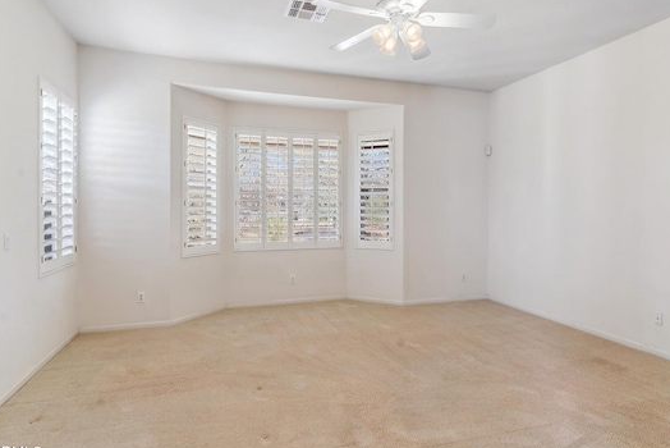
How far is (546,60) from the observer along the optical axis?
4.42m

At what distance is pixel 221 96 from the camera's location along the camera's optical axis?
5138mm

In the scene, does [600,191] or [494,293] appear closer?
[600,191]

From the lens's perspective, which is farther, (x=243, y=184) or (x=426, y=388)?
(x=243, y=184)

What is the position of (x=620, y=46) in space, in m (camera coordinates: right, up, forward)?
(2.72, 1.68, 3.78)

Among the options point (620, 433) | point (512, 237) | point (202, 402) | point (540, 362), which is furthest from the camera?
point (512, 237)

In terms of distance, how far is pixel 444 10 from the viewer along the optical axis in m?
3.33

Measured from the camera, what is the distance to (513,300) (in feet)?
17.7

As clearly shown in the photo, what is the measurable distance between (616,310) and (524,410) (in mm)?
1970

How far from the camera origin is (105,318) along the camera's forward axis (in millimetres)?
4559

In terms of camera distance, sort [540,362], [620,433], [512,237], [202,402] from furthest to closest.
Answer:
1. [512,237]
2. [540,362]
3. [202,402]
4. [620,433]

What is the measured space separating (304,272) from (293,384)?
2580mm

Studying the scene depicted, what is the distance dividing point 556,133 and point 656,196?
4.44 ft

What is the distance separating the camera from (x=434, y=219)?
18.4 ft

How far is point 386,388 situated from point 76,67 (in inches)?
165

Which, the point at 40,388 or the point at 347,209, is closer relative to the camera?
the point at 40,388

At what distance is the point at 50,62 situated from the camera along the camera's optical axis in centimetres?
365

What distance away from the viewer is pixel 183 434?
2559mm

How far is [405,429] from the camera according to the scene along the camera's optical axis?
2.54 metres

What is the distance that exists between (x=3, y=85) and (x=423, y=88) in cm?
435

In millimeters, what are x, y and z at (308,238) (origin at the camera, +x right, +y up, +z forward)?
(-342, -191, 5730)

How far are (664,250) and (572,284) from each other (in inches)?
42.9

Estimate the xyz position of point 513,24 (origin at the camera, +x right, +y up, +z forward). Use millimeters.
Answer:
(1575, 1755, 3551)
